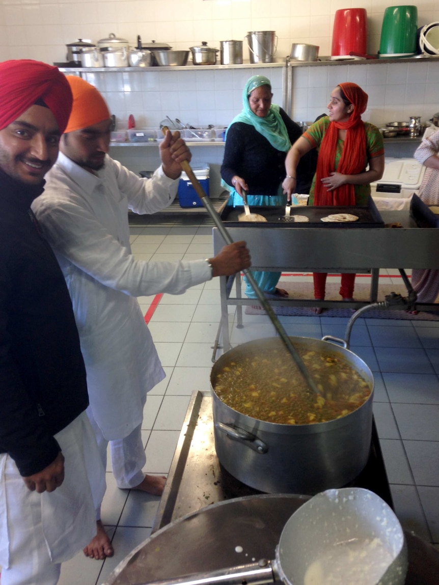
Estimate how far from the lens the white trousers at (121,457) is.
Answer: approx. 283 cm
I'd like the distance from the camera to the long wooden stirring paddle.
Answer: approx. 251 cm
how wide would u say the large stainless steel pot at (290,442) is
Answer: approx. 48 cm
